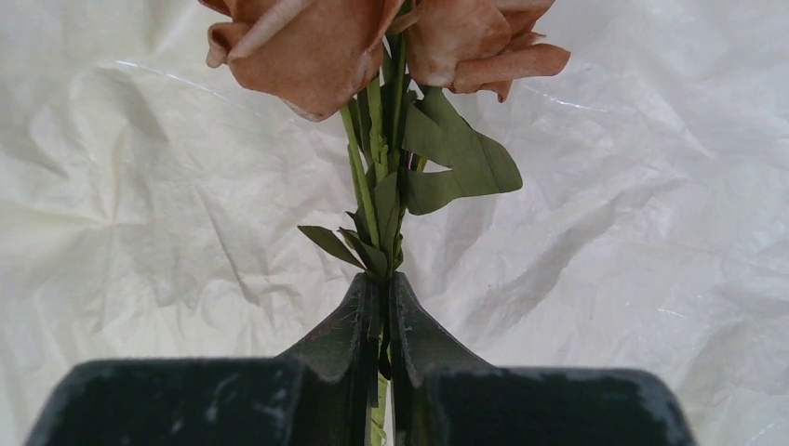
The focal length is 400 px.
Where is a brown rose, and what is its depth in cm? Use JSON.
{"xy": [300, 46], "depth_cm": 8.5}
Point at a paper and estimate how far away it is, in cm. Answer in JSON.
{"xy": [168, 172], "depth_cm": 20.0}
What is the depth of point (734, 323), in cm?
17.3
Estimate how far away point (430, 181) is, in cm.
12.5
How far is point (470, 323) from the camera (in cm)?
18.8
